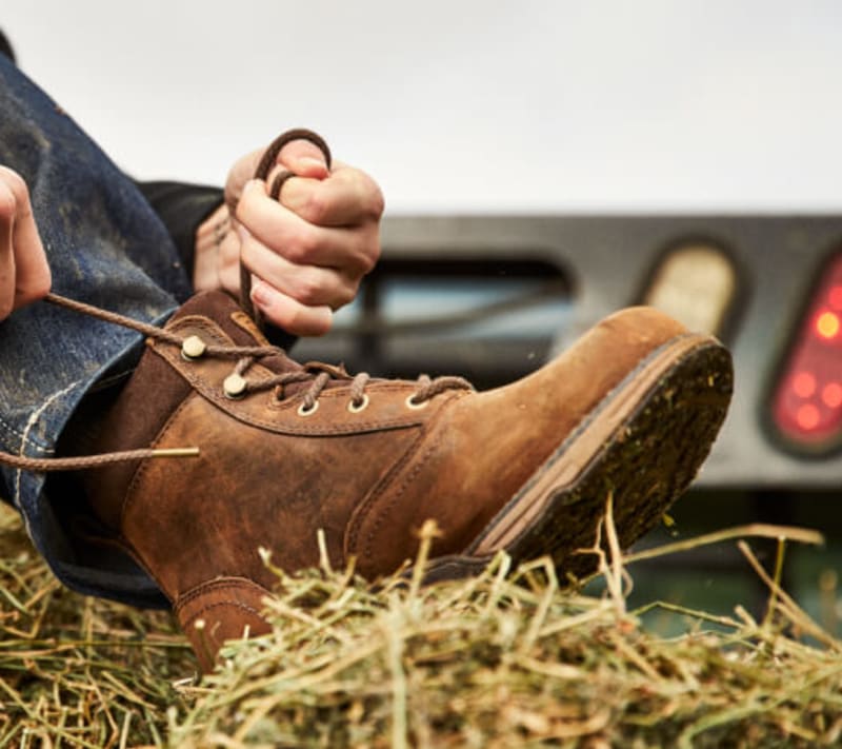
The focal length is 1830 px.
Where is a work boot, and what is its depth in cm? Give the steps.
Position in the image: (389, 460)
Edge pixels: (89, 492), (721, 418)
Size in pixels = √((721 − 89)² + (492 − 418)²) = 636 px
Actual size ≈ 31.7 cm
Depth = focal length × actual size ÷ size in pixels = 1830 × 31.7 ÷ 636 = 91.2 cm
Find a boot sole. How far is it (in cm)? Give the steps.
Position in the image: (615, 462)
Edge pixels: (432, 580), (730, 359)
Size in pixels = √((730 − 432)² + (580 − 359)²) = 371 px
Actual size ≈ 17.6 cm
Depth = focal length × actual size ÷ size in pixels = 1830 × 17.6 ÷ 371 = 86.8 cm
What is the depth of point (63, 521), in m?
1.01
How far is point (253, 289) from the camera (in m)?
1.02
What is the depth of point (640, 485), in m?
0.89
